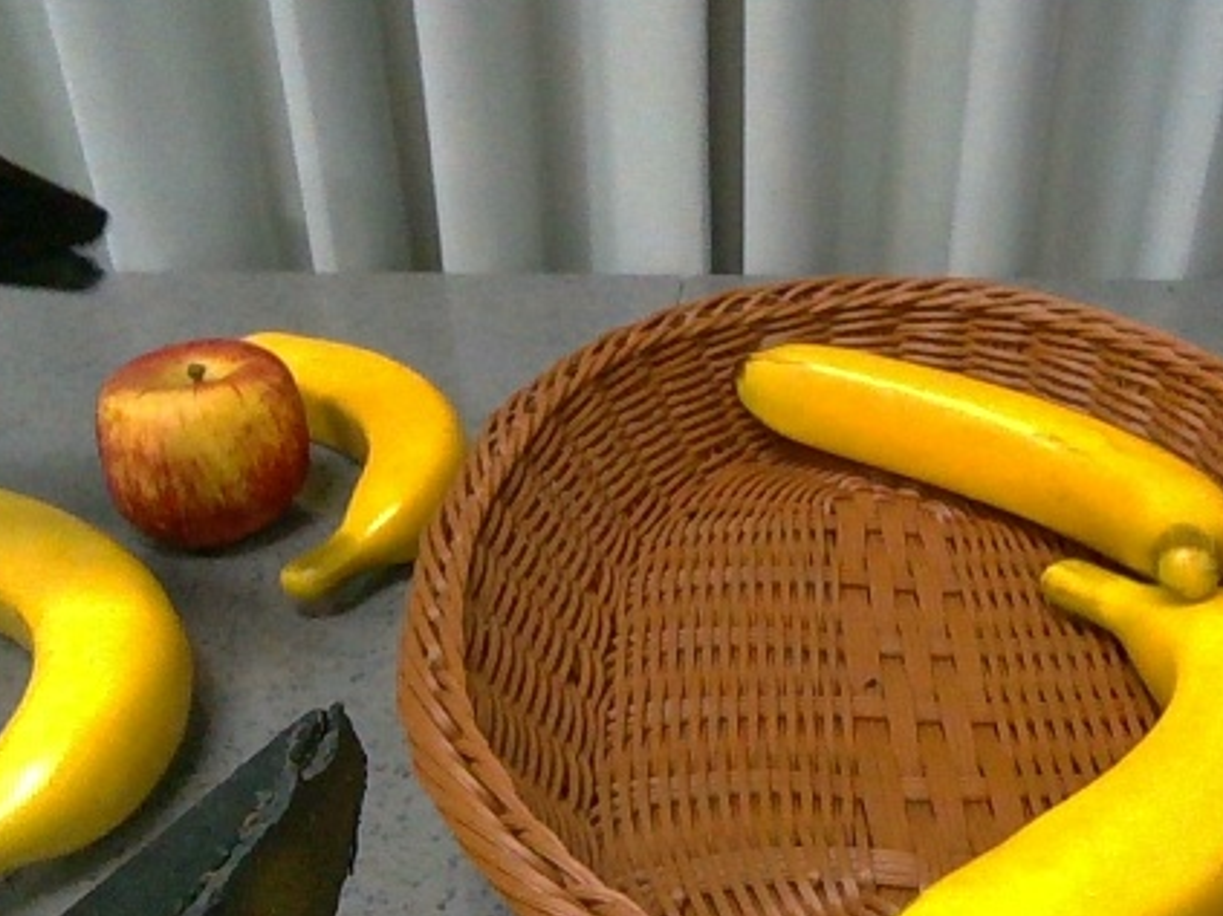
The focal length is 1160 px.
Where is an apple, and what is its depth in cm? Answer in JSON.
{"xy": [198, 420], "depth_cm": 37.7}
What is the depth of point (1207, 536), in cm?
31.2
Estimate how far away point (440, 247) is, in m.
0.672
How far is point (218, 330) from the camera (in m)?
0.579
